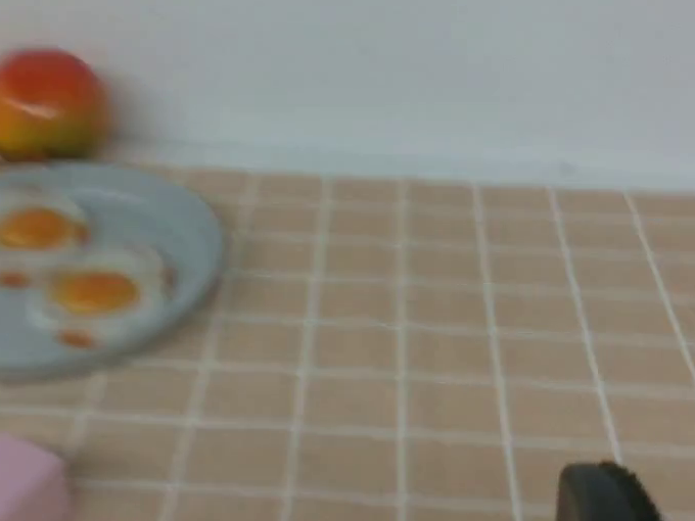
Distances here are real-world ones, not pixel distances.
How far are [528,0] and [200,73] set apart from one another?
0.697ft

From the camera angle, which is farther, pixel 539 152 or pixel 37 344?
pixel 539 152

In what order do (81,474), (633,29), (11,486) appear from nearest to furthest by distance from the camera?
1. (11,486)
2. (81,474)
3. (633,29)

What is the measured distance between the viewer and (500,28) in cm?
58.7

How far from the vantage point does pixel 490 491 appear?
1.276 ft

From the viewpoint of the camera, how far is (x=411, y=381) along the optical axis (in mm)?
444

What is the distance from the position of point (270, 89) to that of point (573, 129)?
0.20 m

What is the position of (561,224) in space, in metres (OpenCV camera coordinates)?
(0.130, -0.022, 0.570)

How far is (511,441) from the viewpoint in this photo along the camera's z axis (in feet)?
1.36

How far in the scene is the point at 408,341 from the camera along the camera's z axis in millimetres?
470

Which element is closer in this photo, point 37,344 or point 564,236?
point 37,344

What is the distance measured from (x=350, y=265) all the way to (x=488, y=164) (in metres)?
0.15

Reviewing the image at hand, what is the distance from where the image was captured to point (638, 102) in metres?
0.61

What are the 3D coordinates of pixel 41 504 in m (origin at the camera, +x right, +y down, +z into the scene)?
(-0.115, 0.092, 0.343)

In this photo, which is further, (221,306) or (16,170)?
(16,170)

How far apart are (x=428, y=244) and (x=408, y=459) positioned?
17.3cm

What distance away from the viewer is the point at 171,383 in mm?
435

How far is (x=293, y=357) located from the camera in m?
0.46

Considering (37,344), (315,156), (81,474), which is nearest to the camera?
(81,474)

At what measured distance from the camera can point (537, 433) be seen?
0.42m

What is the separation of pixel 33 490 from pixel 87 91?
0.980 feet

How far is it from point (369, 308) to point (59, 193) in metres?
0.20

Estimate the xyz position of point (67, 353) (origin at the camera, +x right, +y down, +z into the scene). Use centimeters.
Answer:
(-13.4, 4.5, 43.9)
